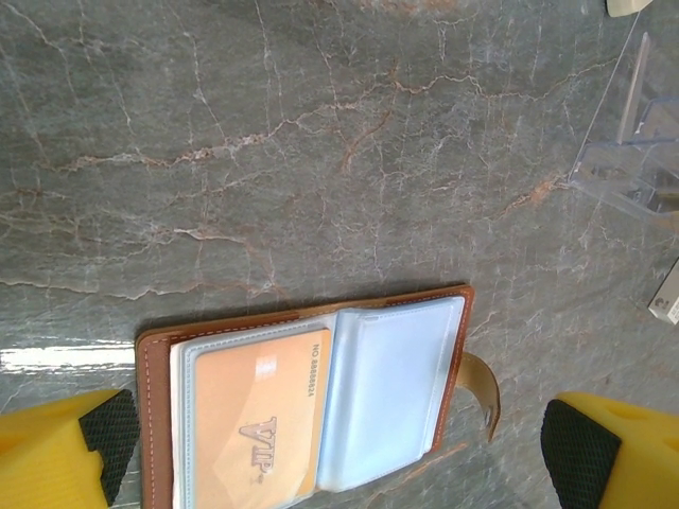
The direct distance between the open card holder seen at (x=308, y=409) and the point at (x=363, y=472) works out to 2.3 in.
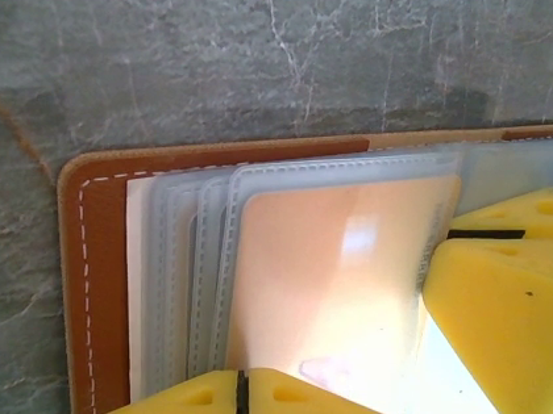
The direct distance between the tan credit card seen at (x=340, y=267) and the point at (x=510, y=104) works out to 2.5 in.
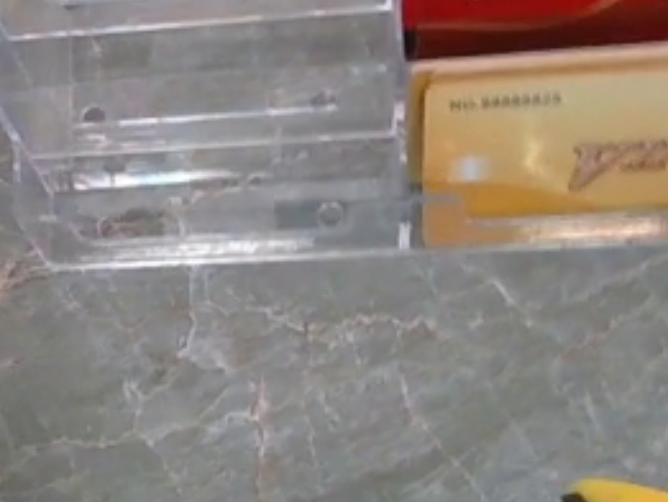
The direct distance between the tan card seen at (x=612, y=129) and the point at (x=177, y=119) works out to 4.6 in.
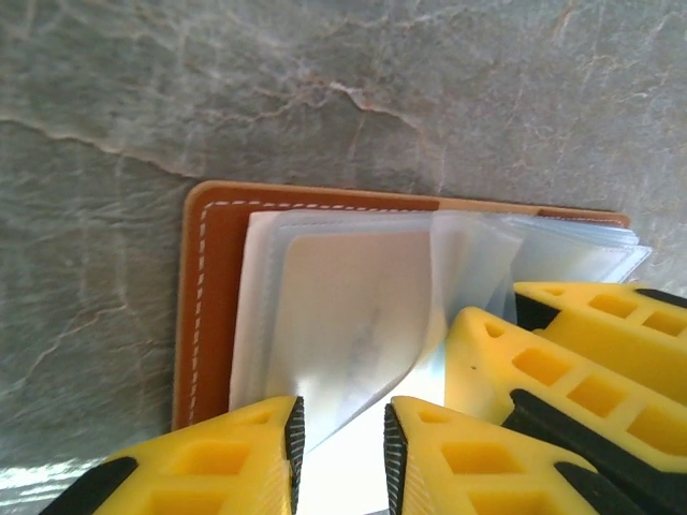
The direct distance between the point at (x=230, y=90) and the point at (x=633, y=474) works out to 3.5 in.
